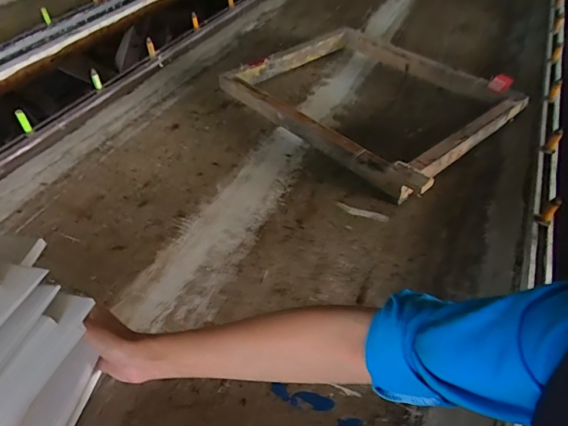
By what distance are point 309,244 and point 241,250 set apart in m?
0.103

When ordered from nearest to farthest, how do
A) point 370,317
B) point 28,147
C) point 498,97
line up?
1. point 370,317
2. point 28,147
3. point 498,97

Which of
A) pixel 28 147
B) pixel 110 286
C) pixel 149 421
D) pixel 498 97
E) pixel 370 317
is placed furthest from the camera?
pixel 498 97

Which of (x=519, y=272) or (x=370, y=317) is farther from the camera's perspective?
(x=519, y=272)

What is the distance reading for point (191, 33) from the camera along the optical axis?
45.45 inches

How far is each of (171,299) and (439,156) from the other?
1.639ft

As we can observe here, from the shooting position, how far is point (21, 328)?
31.5 cm

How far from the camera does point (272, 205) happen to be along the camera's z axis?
71.4 centimetres

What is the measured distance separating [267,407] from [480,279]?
1.129 ft

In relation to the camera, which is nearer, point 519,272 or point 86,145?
point 519,272

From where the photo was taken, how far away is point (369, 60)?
113.1 centimetres

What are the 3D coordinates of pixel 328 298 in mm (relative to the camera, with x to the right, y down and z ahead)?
(60, 116, 581)

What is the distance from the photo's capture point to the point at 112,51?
143.1 centimetres

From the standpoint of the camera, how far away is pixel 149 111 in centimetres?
92.8

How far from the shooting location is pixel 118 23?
136.8 cm

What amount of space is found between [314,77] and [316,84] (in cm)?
3.8

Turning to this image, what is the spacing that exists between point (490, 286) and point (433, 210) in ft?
0.518

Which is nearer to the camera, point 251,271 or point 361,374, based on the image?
point 361,374

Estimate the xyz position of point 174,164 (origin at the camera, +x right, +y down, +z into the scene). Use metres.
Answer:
(-0.203, -0.091, 0.799)

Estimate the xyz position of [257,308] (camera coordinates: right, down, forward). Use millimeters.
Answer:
(-36, 128, 576)

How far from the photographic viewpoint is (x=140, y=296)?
23.28 inches

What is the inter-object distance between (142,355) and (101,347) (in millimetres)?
41

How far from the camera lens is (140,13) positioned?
1.434 meters
